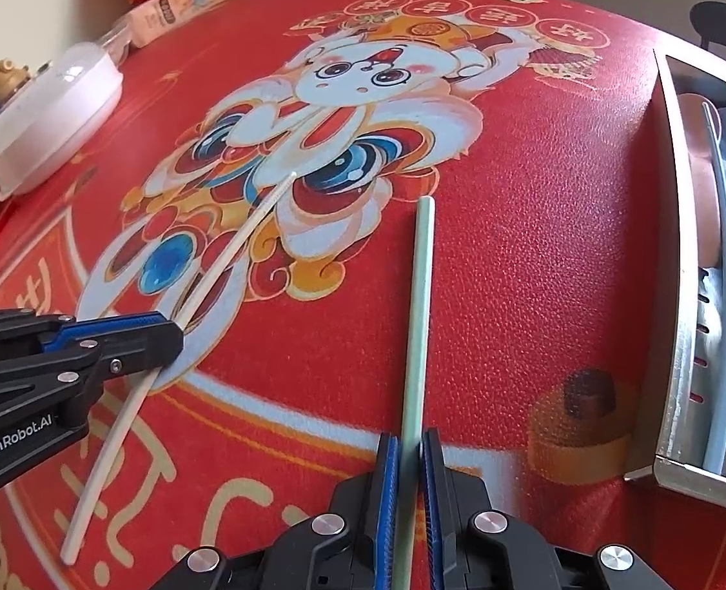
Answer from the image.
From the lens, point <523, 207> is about 0.168 m away.
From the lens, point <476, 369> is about 0.133 m away.
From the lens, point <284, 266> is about 0.175 m away.
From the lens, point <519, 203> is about 0.170 m away.
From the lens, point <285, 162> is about 0.218 m away.
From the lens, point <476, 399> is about 0.127 m away.
